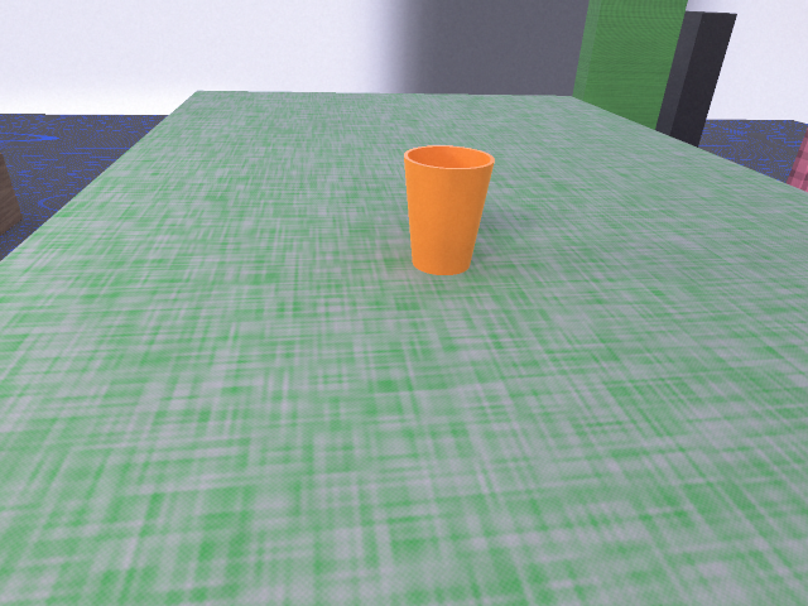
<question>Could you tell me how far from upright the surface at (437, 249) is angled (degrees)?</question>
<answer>7 degrees</answer>
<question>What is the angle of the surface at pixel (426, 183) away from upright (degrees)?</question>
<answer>7 degrees</answer>
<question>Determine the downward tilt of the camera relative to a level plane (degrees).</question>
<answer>29 degrees</answer>
